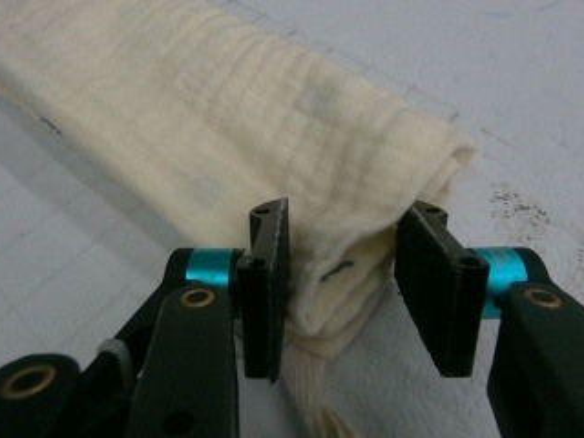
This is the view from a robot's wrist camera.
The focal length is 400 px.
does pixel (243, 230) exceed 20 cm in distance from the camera No.
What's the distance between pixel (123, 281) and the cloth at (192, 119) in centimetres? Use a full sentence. The straight-line distance between pixel (123, 281) and the cloth at (192, 119) is 5.0 cm.
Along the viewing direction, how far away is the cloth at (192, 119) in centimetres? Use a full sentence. Measured from the camera, the cloth at (192, 119) is 11.2 cm away.
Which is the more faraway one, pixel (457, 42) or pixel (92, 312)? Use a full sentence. Comparing how far pixel (457, 42) and pixel (92, 312) are from the camera, the farther is pixel (457, 42).
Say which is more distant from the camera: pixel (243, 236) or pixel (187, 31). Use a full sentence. In terms of distance to the camera, between pixel (243, 236) and pixel (187, 31) the larger belongs to pixel (187, 31).
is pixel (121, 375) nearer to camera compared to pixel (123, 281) Yes.
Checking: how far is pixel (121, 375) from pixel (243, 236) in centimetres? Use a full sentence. Taking depth into account, pixel (121, 375) and pixel (243, 236) are 4.3 cm apart.
